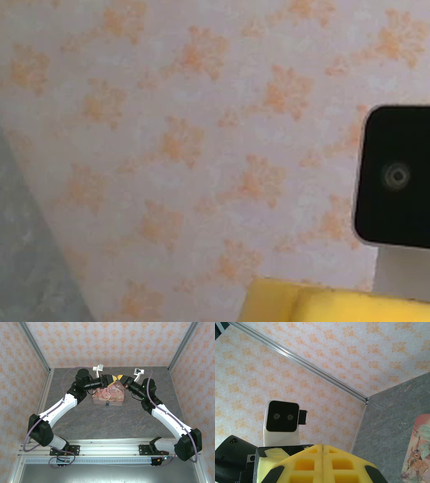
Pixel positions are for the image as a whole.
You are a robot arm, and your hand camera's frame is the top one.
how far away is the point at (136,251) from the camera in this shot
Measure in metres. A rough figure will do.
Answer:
It's roughly 0.73 metres from the lens.
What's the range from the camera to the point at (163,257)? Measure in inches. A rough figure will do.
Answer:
The point at (163,257) sits about 28 inches away.
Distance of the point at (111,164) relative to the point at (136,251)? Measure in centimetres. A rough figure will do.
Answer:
roughly 10 centimetres
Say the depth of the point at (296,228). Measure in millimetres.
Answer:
About 675 millimetres from the camera.
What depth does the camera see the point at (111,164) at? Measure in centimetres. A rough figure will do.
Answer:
73 centimetres.
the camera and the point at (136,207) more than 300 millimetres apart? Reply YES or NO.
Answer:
YES
